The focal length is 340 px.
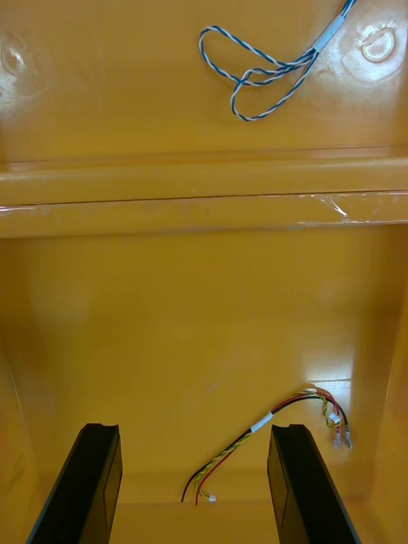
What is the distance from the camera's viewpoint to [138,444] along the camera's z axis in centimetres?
28.7

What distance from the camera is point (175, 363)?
0.854 ft

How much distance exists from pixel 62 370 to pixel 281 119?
239mm

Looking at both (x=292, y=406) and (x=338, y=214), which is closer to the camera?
(x=338, y=214)

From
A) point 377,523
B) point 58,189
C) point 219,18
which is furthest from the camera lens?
point 377,523

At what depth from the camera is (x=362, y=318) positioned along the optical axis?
250 millimetres

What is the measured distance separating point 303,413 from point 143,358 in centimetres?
14.2

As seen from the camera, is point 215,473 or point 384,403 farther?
point 215,473

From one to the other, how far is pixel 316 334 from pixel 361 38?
192 millimetres

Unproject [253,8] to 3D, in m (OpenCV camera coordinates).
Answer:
(0.032, -0.146, 0.185)

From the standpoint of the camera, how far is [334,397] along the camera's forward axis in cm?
27.3

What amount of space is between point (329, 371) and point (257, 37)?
0.775ft

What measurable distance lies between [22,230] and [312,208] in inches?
5.49

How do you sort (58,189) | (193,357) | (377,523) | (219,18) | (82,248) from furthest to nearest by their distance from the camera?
1. (377,523)
2. (193,357)
3. (82,248)
4. (219,18)
5. (58,189)

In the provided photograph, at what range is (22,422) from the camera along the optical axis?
0.897ft

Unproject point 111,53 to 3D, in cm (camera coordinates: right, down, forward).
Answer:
(-4.9, -12.6, 19.1)

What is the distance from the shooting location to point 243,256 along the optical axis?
232 mm

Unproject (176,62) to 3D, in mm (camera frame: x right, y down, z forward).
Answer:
(-12, -121, 193)

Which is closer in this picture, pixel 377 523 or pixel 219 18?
pixel 219 18

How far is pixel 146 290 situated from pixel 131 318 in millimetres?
25

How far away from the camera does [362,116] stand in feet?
0.670

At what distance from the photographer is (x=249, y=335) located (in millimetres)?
253

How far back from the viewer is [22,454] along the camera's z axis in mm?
273
